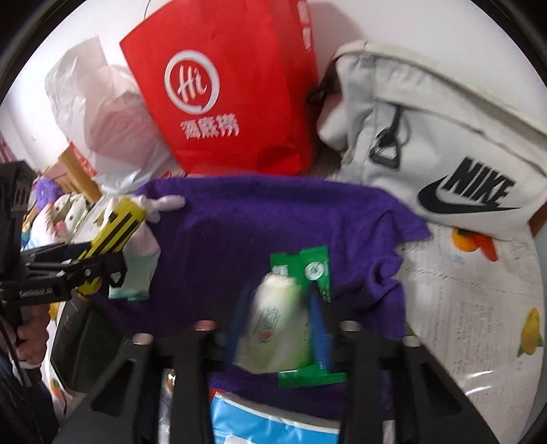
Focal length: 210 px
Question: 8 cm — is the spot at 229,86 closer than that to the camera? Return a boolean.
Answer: False

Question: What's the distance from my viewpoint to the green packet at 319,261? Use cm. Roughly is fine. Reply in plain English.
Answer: Estimated at 19 cm.

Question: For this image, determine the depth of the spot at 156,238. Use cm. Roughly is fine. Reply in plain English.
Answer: It's roughly 25 cm from the lens.

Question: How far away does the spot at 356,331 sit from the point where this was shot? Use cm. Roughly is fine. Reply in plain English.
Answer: 7 cm.

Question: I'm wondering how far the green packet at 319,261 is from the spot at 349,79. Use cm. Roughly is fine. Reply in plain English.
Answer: About 18 cm.

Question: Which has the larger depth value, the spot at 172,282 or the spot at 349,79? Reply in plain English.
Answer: I'd go with the spot at 172,282.

